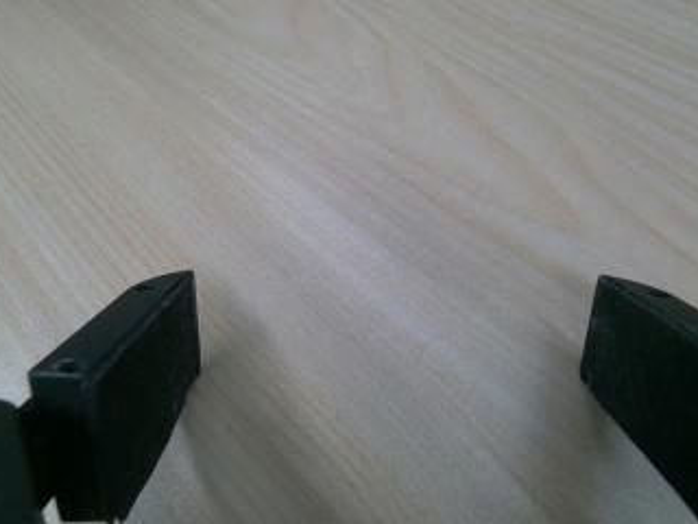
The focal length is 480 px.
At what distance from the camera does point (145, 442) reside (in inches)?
2.69

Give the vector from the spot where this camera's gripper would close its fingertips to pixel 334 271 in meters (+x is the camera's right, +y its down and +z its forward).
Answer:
(-0.011, -0.004, 0.000)

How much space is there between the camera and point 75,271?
0.112 m

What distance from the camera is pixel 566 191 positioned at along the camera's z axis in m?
0.125

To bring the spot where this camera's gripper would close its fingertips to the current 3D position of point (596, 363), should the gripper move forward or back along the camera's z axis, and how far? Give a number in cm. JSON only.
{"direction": "back", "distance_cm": 2.7}

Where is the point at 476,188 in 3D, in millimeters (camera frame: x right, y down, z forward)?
(34, -19, 125)

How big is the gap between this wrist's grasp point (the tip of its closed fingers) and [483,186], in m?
0.041

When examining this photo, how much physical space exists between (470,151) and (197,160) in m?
0.075

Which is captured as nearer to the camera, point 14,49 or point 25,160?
point 25,160

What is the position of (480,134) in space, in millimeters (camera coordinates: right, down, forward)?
(37, -36, 135)

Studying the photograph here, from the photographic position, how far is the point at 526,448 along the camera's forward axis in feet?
0.310

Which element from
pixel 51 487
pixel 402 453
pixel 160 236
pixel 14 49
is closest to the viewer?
pixel 51 487

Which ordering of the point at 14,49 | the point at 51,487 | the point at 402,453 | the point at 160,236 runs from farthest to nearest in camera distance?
the point at 14,49
the point at 160,236
the point at 402,453
the point at 51,487

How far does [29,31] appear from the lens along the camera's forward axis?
0.155m

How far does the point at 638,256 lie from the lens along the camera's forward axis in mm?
116

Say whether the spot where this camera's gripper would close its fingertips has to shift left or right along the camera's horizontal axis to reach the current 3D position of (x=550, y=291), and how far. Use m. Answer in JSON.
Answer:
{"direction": "right", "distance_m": 0.040}

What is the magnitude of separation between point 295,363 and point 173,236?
4.5 centimetres

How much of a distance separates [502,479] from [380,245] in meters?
0.057

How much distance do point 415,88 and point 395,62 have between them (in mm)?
13

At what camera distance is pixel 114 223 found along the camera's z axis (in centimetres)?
11.8

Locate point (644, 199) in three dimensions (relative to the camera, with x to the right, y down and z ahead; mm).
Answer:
(77, -16, 124)

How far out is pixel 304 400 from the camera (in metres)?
0.098

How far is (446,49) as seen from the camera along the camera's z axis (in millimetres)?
152

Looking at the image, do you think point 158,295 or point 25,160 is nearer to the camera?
point 158,295

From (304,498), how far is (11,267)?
0.088 metres

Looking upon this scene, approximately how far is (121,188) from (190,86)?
4.1 centimetres

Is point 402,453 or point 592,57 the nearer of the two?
point 402,453
